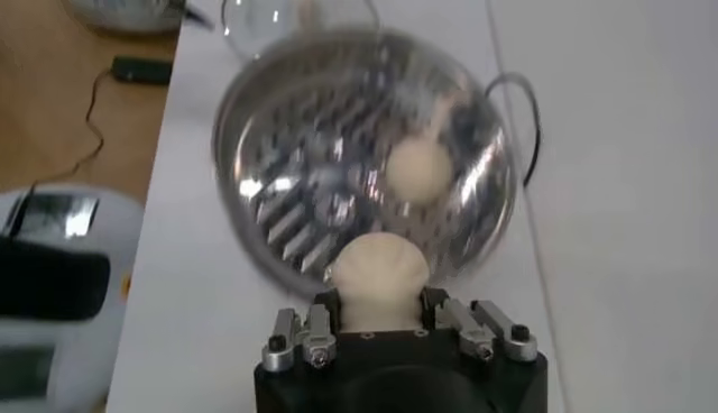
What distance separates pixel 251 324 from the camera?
0.489 m

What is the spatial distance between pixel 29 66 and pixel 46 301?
1.061 meters

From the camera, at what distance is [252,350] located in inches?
18.82

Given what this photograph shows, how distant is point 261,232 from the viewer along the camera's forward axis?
0.380 metres

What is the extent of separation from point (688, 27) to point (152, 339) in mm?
1226

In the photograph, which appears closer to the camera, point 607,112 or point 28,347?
point 607,112

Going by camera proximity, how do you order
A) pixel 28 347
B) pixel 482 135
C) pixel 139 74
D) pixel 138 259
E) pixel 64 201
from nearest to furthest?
pixel 482 135
pixel 138 259
pixel 28 347
pixel 64 201
pixel 139 74

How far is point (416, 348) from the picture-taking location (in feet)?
0.507

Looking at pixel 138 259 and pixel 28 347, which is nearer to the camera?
pixel 138 259

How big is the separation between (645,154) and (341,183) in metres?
0.626

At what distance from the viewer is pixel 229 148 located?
14.53 inches

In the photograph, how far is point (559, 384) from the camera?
523 mm

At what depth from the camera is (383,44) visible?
1.366 feet

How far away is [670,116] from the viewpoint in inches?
29.09

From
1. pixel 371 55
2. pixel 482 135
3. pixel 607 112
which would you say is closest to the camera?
pixel 482 135

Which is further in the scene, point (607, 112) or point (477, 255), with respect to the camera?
point (607, 112)

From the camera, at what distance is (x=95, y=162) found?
1278 millimetres

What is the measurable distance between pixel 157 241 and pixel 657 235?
2.631ft

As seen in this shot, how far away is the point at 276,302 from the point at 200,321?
0.098 meters

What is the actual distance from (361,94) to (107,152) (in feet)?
4.030

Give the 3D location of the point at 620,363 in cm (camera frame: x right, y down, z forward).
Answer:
(38.1, 22.5, 54.5)

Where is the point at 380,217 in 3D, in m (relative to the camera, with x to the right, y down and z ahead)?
(0.020, 0.007, 0.413)

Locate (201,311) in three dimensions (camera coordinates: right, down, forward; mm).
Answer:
(-211, 131, 483)
